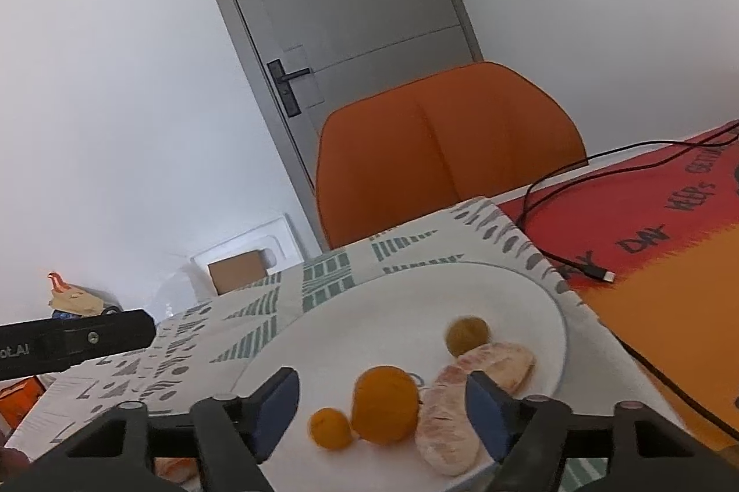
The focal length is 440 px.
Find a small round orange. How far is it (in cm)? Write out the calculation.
Location: (384, 413)
Endpoints: (382, 445), (389, 366)
Size in the image = sqrt((389 - 382)**2 + (445 - 366)**2) = 79 px
Physical size ~ 4.3 cm
Distance = focal length * physical size / size in the image = 440 * 4.3 / 79 = 23.9 cm
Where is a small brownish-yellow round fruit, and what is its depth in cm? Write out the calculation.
Location: (465, 334)
Endpoints: (446, 343), (487, 323)
Size in the image = sqrt((487 - 446)**2 + (343 - 323)**2) = 46 px
Physical size ~ 2.8 cm
Distance = focal length * physical size / size in the image = 440 * 2.8 / 46 = 26.8 cm
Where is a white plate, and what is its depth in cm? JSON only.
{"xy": [394, 318], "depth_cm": 31.2}
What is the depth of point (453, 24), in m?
1.496
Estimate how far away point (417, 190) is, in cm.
75.0
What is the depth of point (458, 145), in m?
0.756
